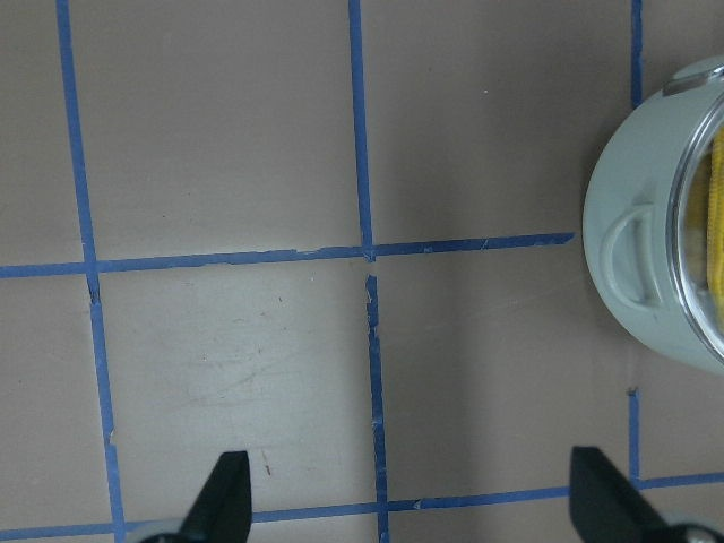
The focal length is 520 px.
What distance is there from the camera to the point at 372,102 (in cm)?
44.4

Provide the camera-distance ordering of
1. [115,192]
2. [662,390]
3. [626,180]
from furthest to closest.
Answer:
[662,390] → [115,192] → [626,180]

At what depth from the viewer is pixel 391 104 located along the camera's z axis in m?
0.445

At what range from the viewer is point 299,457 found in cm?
47.3

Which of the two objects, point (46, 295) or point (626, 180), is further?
point (46, 295)

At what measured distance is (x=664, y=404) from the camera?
486mm

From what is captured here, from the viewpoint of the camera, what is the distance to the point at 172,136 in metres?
0.438

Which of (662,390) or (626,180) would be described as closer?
(626,180)

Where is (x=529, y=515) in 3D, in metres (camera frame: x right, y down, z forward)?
(0.155, 0.227, 0.491)

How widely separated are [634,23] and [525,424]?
36.5 centimetres

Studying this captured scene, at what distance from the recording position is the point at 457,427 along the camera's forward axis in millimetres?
479

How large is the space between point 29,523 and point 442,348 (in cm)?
40.2

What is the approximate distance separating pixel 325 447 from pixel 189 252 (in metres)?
0.210

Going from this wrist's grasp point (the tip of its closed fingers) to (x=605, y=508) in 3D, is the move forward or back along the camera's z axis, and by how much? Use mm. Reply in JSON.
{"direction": "back", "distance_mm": 37}

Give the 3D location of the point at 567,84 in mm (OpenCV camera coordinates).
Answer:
(174, -163, 450)

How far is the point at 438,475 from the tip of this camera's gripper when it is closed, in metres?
0.351

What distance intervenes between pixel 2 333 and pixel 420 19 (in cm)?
44.4

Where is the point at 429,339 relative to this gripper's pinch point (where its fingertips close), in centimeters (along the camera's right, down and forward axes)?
(4.5, 0.2, 30.8)

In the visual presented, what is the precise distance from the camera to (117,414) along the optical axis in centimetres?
46.1

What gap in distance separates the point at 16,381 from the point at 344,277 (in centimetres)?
29.9

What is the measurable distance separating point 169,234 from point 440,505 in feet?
1.129

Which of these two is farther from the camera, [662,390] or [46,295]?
[662,390]

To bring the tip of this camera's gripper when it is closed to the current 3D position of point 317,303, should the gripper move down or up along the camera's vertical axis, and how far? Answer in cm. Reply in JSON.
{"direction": "up", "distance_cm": 3.1}

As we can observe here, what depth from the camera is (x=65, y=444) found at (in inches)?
18.18

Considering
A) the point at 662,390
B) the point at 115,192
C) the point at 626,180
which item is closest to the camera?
the point at 626,180

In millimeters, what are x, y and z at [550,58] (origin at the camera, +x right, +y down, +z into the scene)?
(158, -184, 447)

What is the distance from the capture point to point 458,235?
460 millimetres
